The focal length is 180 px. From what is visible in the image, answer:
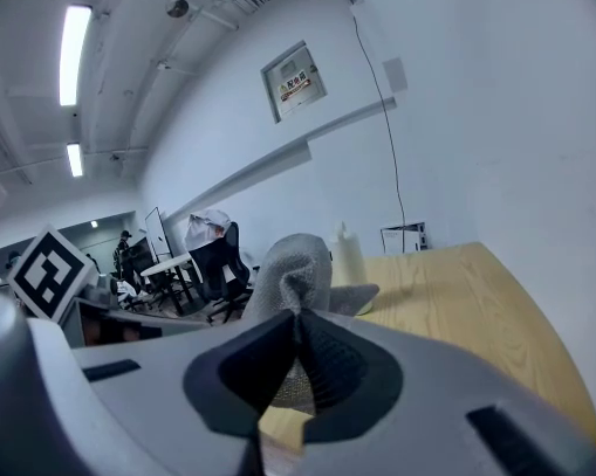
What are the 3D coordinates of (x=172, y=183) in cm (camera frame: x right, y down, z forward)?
(-199.4, -84.6, 236.1)

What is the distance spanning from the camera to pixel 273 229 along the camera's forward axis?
1.745 m

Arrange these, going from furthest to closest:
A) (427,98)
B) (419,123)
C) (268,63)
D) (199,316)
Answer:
(199,316) → (268,63) → (419,123) → (427,98)

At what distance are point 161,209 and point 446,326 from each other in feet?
13.353

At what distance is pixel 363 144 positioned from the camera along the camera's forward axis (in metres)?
1.015

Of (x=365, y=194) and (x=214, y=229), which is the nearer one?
(x=365, y=194)

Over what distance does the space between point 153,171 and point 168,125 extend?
1130 millimetres

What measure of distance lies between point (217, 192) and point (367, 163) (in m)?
1.757

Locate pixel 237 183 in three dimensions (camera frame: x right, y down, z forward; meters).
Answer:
(-0.666, -0.596, 1.802)

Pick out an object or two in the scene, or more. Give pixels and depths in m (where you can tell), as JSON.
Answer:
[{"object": "knitted cloth", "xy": [292, 275]}, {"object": "container", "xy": [348, 257], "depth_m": 0.348}, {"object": "bench", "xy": [471, 304]}]

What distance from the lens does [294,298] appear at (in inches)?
4.46

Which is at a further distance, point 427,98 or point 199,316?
point 199,316

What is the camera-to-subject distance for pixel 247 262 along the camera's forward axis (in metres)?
2.118

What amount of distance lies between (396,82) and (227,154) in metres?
1.546

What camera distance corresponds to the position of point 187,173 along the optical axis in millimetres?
2046

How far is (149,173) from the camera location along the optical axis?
2.912 meters

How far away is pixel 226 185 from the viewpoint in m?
1.903

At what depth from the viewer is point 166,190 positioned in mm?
2552
